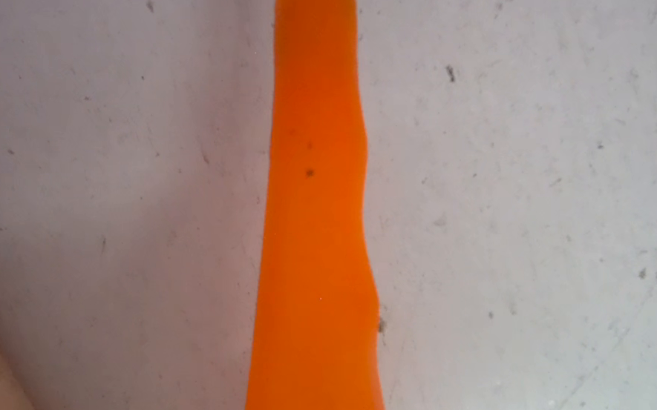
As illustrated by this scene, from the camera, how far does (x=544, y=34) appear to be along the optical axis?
142mm

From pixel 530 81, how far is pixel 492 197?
0.030 metres

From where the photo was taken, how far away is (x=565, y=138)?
0.141 meters

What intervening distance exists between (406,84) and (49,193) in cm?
9.6

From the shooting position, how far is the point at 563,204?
139 mm

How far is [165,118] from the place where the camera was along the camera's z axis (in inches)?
5.10

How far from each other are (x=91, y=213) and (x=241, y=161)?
40mm

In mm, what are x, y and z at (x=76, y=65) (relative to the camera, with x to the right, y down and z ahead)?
(-64, -32, 128)

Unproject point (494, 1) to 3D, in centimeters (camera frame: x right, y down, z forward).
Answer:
(4.3, -4.8, 14.2)

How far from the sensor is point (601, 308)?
138 millimetres

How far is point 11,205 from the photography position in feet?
0.405

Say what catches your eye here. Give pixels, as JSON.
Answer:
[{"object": "orange handle", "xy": [310, 304]}]

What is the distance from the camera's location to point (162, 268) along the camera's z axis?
126mm

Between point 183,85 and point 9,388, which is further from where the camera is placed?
point 183,85

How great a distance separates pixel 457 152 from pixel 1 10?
0.121 metres

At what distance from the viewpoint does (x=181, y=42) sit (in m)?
0.132

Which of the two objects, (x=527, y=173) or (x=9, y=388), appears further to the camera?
(x=527, y=173)
